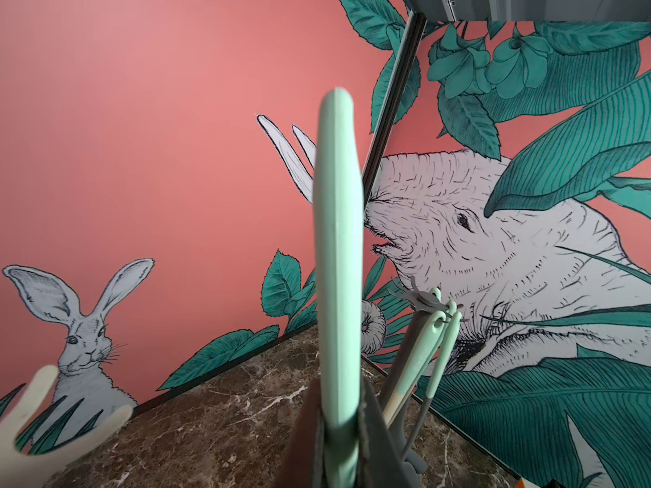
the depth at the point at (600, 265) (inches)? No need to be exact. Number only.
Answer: 22
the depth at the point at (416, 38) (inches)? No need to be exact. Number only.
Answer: 30
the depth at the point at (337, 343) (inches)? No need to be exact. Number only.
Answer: 3
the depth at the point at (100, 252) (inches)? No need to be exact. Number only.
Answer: 17
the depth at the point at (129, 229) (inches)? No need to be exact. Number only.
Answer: 17
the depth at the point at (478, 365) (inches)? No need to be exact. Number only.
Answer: 29
